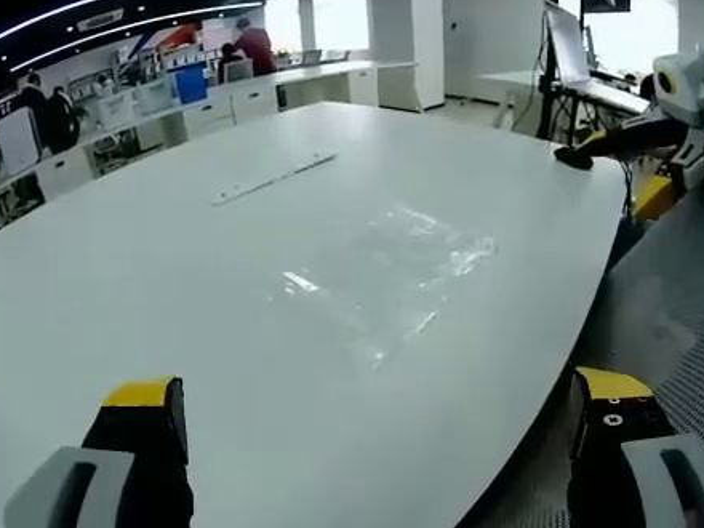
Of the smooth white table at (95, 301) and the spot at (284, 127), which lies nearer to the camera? smooth white table at (95, 301)
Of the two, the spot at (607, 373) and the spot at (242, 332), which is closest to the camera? spot at (607, 373)
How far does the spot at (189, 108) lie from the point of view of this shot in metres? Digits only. 2.173
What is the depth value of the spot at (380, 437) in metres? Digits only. 0.234
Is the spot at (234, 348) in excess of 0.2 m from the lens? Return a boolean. true
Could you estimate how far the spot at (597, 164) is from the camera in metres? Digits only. 0.613
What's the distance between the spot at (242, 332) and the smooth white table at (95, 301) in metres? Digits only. 0.258
